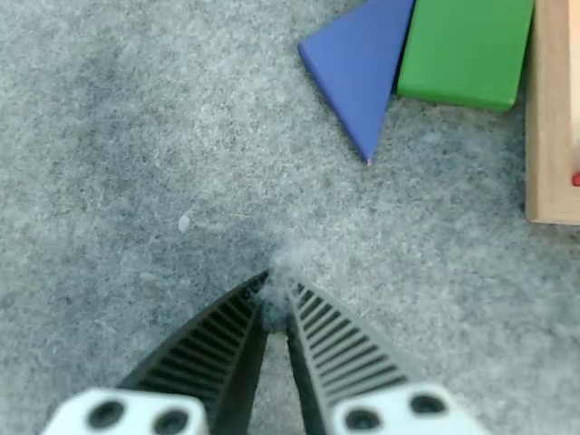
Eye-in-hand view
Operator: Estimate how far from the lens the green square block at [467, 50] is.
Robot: 12.8 centimetres.
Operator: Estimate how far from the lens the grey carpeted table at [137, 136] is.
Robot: 15.5 centimetres.
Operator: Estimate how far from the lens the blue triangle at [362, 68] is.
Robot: 13.4 centimetres.
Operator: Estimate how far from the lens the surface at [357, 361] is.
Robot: 8.7 centimetres.
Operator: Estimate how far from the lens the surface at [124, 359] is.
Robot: 14.6 centimetres.
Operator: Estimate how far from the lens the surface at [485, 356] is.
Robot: 12.2 centimetres.
